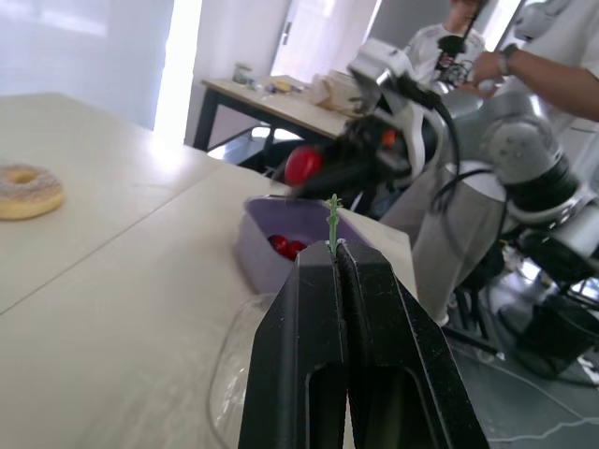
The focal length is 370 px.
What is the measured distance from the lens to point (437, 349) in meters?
0.06

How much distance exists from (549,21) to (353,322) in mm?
1178

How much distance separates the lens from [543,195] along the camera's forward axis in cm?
34.5

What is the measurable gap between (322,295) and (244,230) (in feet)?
1.20

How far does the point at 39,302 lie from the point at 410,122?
35.0 cm

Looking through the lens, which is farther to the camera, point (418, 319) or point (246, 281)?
point (246, 281)

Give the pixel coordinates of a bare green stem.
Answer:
[332, 213]

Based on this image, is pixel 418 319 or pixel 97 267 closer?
pixel 418 319

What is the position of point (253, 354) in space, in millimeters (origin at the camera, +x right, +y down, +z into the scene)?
(-8, 23, 63)

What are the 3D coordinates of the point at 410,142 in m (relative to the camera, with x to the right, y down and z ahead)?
(0.088, -0.066, 0.294)

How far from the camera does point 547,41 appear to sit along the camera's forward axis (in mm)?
916

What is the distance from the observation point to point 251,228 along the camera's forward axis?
0.41 m

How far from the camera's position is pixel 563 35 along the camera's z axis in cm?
89.9

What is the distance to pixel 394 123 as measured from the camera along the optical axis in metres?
0.29

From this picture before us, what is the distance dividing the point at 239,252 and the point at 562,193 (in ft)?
1.11

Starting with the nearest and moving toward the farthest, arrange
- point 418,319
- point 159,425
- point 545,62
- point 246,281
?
point 418,319
point 159,425
point 246,281
point 545,62

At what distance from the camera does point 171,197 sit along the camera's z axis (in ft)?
1.79

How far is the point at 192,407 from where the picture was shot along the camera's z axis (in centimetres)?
28.2
